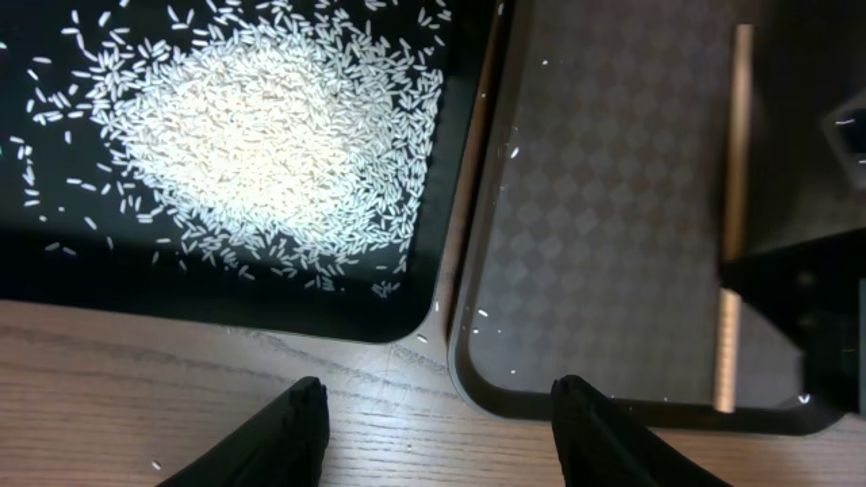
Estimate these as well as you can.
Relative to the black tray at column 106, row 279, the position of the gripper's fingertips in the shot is lower.
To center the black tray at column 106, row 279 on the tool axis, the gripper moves 0.161m left and 0.037m down.
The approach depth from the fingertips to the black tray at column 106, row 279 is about 0.112m.
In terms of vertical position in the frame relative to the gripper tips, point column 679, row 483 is further down.
